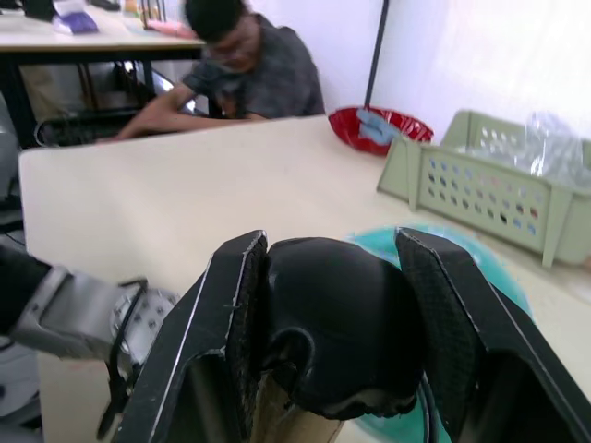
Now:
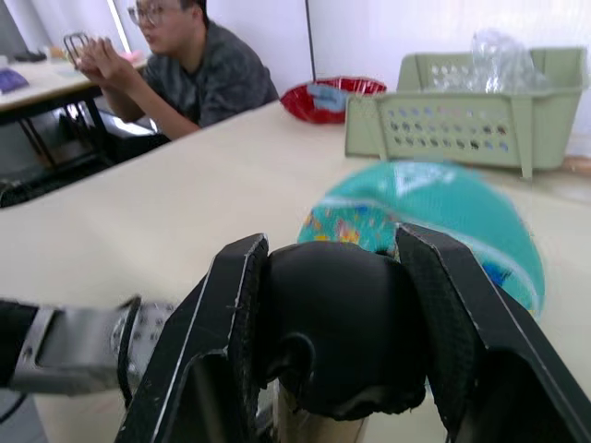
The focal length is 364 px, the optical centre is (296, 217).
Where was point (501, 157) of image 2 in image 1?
[526, 238]
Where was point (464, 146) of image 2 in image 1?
[494, 217]
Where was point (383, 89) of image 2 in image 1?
[430, 133]
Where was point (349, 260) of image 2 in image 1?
on the gripper
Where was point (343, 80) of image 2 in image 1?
[393, 114]
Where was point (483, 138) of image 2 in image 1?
[513, 215]
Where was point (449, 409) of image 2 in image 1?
on the gripper
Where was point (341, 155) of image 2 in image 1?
[372, 188]
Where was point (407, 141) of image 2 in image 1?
[440, 195]
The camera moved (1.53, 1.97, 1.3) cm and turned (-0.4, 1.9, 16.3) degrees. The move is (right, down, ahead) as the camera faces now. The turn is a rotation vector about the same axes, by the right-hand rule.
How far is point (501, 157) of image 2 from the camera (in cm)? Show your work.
Match in image 1: (526, 238)
Lens distortion: small
Without the rotation = (526, 238) rotated by (0.4, -1.9, -16.3) degrees = (506, 173)
Shift in y = 173 - 157 = 16 px
Pixels from centre = 173 - 217 = -44 px
Depth = (focal length × move down - pixels from centre × move ahead) / shift = (364 × 1.97 - (-44) × 1.3) / 16 = (717.08 - (-57.2)) / 16 = 774.28 / 16 = 48.4 cm
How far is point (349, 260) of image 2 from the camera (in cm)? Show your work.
Match in image 1: it moves with the camera, so can't triangulate
Estimated depth ≈ 8.3 cm
